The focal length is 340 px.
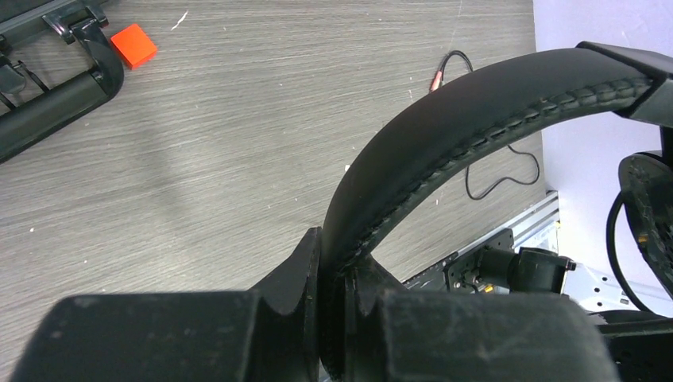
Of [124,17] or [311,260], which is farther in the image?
[124,17]

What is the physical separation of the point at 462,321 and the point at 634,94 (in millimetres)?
74

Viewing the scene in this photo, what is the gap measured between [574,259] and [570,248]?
0.025 m

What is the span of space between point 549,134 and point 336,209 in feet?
2.616

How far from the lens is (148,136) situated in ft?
1.035

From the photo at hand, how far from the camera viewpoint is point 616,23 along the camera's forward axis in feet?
1.982

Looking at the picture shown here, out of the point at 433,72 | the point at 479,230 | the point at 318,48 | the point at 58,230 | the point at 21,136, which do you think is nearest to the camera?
the point at 21,136

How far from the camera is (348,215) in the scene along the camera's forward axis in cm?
8.7

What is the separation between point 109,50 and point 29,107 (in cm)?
7.0

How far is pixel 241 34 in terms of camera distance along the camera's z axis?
1.173 feet

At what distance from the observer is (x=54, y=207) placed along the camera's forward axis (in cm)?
28.1

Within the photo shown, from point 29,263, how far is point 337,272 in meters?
0.312

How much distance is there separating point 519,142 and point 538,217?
0.590 ft

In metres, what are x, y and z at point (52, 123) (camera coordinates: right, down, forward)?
(-0.219, -0.052, 0.261)

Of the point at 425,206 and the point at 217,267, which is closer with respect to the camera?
the point at 217,267

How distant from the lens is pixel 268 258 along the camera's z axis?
39.2cm

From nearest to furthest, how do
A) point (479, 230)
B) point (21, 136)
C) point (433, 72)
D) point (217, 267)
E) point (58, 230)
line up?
point (21, 136)
point (58, 230)
point (217, 267)
point (433, 72)
point (479, 230)

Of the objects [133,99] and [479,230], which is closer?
[133,99]

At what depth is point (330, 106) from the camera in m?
0.426

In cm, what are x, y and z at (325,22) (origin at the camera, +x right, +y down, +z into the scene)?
(-1.4, -20.3, 41.4)

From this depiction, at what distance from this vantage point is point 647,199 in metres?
0.134

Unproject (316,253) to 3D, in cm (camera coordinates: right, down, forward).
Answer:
(-0.6, 2.0, 11.0)

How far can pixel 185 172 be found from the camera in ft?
1.103
